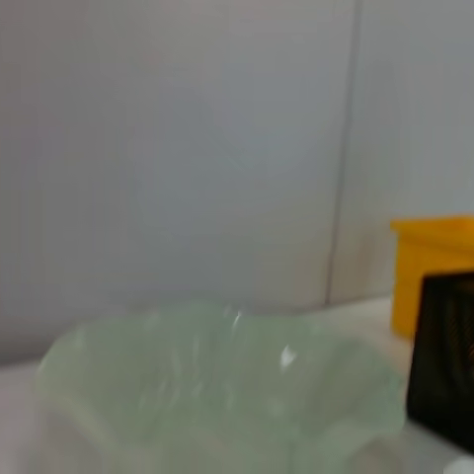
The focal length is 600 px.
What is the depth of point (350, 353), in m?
0.422
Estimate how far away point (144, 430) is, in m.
0.383
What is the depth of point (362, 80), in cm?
65.9
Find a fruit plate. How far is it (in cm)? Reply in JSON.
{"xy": [214, 394], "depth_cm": 43.6}
